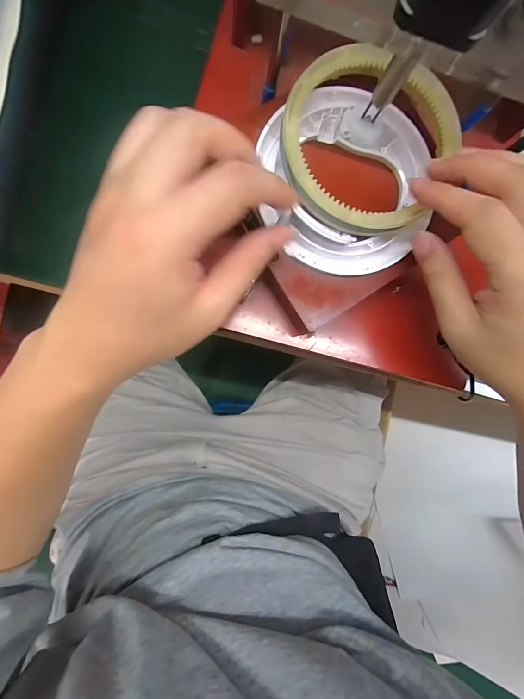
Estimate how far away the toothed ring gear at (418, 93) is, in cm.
22.9
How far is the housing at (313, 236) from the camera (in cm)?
23.9
